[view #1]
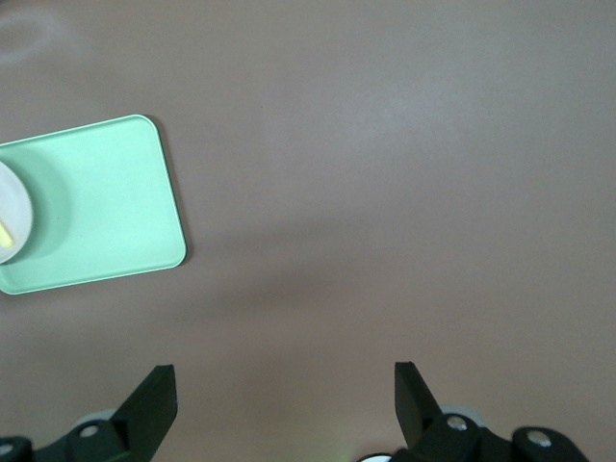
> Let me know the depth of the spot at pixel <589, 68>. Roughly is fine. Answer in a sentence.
Relative to the camera, the spot at pixel <589, 68> sits at a depth of 0.55 meters.
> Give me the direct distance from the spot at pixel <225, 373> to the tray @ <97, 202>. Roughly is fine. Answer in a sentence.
The straight-line distance between the spot at pixel <225, 373> and the tray @ <97, 202> is 0.38 meters.
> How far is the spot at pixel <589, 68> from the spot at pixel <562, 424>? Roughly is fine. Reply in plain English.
Straight-line distance, the spot at pixel <589, 68> to the spot at pixel <562, 424>: 0.60 meters.
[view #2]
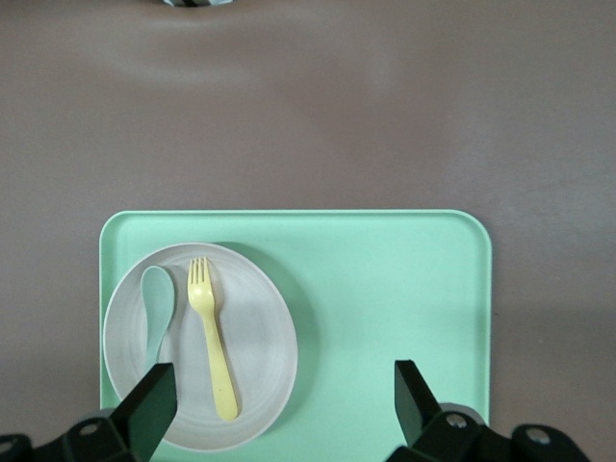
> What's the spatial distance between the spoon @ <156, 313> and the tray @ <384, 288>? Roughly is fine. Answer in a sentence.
The vector from the spoon @ <156, 313> to the tray @ <384, 288> has a length of 0.23 meters.
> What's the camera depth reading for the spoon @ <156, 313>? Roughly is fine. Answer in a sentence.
The distance from the camera to the spoon @ <156, 313> is 0.38 meters.
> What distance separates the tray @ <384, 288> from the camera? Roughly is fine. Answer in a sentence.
Along the camera's viewing axis, the tray @ <384, 288> is 0.33 meters out.
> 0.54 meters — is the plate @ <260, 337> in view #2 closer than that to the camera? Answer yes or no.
Yes
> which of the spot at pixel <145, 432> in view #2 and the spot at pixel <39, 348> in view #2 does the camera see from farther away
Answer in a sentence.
Between the spot at pixel <145, 432> in view #2 and the spot at pixel <39, 348> in view #2, the one lying at greater depth is the spot at pixel <39, 348> in view #2.
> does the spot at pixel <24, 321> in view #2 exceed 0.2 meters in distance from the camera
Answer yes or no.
Yes
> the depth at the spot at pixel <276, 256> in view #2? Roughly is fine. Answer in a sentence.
The z-distance from the camera to the spot at pixel <276, 256> in view #2 is 0.35 meters.
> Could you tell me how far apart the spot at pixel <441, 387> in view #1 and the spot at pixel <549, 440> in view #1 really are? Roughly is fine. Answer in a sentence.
Measured point to point, the spot at pixel <441, 387> in view #1 and the spot at pixel <549, 440> in view #1 are 0.64 meters apart.
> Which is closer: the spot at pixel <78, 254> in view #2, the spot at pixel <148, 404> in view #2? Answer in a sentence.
Between the spot at pixel <78, 254> in view #2 and the spot at pixel <148, 404> in view #2, the lens is nearest to the spot at pixel <148, 404> in view #2.
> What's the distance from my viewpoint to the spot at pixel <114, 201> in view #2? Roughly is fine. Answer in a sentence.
The z-distance from the camera to the spot at pixel <114, 201> in view #2 is 0.39 meters.
